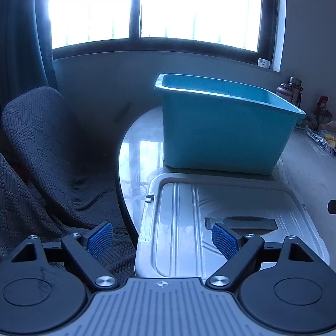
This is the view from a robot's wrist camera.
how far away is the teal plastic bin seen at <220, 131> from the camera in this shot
34.9 cm
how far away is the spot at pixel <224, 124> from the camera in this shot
33.8 cm
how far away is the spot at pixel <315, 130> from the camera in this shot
79.4 cm
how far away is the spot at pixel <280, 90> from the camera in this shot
72.8 cm
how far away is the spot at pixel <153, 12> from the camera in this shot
76.1 cm
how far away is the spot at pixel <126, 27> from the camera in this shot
79.9 cm
